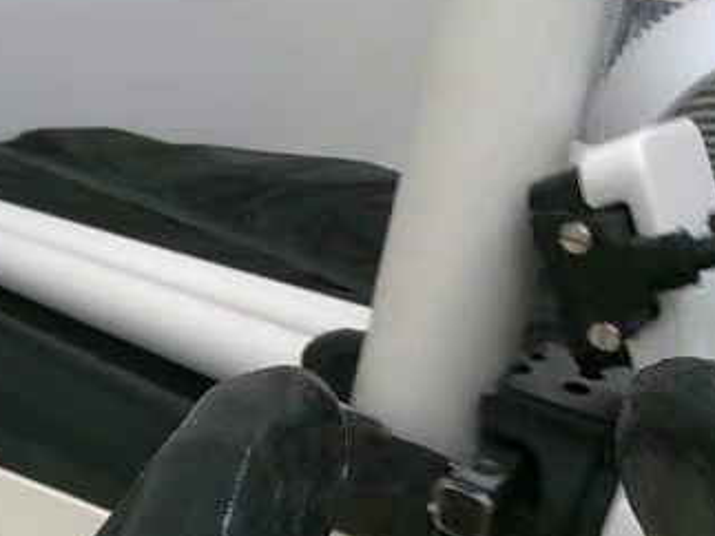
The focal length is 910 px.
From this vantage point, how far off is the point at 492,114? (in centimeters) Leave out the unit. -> 19.8
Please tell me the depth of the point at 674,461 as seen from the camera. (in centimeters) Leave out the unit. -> 8.0
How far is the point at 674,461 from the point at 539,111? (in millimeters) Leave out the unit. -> 129
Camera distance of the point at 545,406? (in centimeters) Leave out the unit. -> 19.8
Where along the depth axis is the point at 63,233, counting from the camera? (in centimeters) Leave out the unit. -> 49.5
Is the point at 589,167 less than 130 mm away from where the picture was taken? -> No
